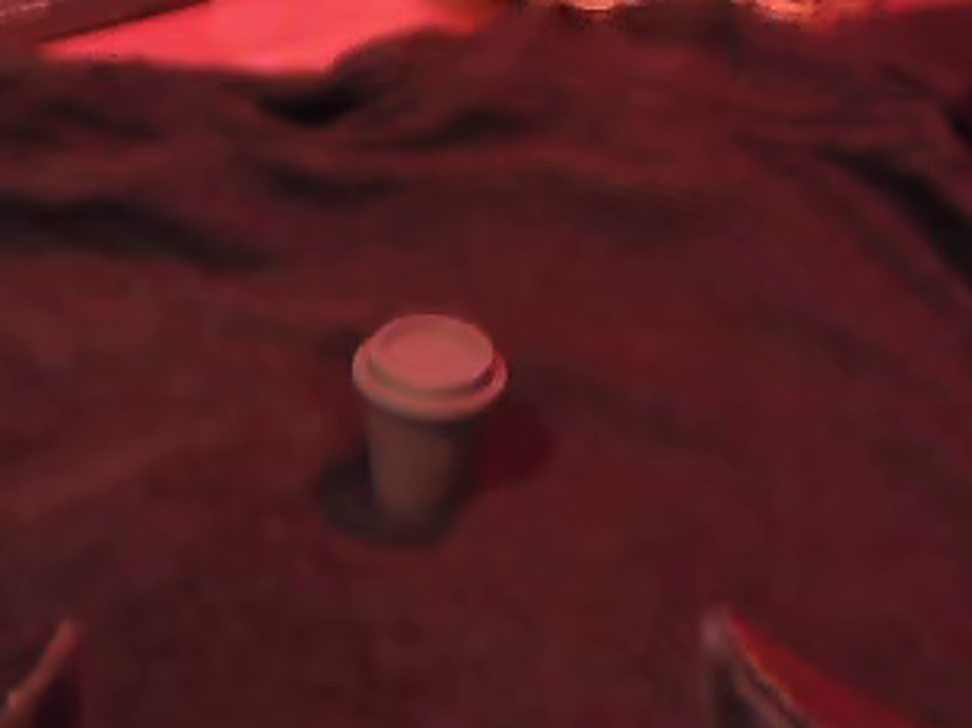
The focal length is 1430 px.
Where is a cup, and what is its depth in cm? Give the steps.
Pixel: (430, 370)
Opposite edges: (379, 507), (449, 320)
Size in pixels = sqrt((449 - 379)**2 + (507 - 320)**2) = 200 px
True size ~ 4.8 cm
Depth = focal length * true size / size in pixels = 1430 * 4.8 / 200 = 34.3 cm
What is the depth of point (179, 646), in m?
0.300
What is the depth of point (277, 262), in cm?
43.6
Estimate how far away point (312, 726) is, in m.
0.284
